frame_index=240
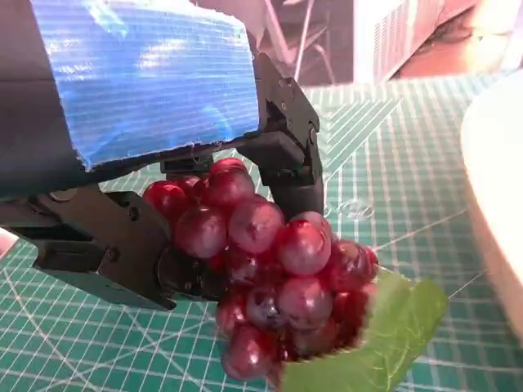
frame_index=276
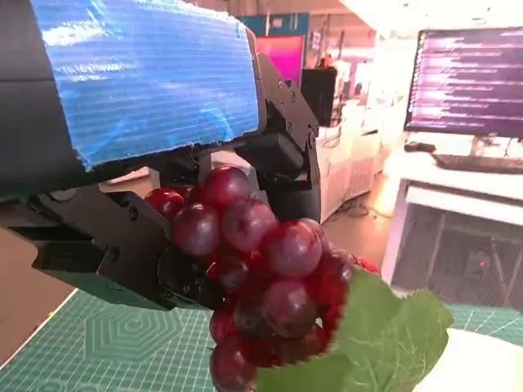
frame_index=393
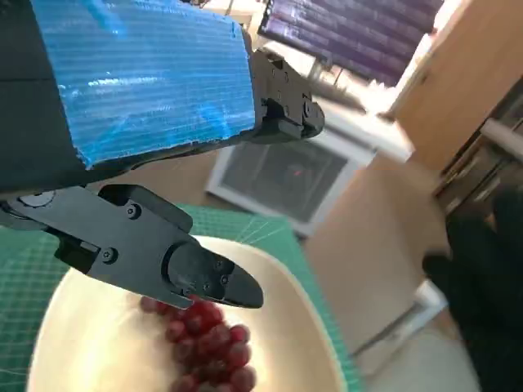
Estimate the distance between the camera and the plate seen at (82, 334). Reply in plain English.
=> 24.9 cm or so.
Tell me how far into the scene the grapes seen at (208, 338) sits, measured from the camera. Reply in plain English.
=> Around 26.7 cm.
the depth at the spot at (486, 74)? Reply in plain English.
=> Estimated at 269.5 cm.
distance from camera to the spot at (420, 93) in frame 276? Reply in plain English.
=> The spot at (420, 93) in frame 276 sits about 119.8 cm away.
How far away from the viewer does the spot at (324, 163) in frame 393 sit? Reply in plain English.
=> Estimated at 163.1 cm.
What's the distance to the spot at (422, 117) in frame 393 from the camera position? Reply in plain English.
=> Estimated at 318.9 cm.
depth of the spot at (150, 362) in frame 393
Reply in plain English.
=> Its depth is about 27.4 cm.
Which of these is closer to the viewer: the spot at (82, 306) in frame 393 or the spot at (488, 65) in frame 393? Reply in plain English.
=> The spot at (82, 306) in frame 393, by the look of it.
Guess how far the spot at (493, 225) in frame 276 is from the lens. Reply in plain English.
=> Depth: 136.3 cm.
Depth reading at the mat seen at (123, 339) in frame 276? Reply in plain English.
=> It's roughly 34.3 cm from the lens.
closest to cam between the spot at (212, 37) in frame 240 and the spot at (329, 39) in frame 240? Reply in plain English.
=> The spot at (212, 37) in frame 240 is closest.
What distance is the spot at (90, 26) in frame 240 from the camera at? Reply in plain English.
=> Roughly 4.8 cm from the viewpoint.
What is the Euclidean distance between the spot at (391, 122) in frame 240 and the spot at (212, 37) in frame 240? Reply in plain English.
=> About 23.6 cm, straight-line.
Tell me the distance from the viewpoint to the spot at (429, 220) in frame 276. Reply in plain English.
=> 150.7 cm.
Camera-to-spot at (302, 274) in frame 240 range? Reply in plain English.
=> About 9.5 cm from the camera.
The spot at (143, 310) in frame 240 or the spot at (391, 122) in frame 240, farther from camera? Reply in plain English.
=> It's the spot at (391, 122) in frame 240.
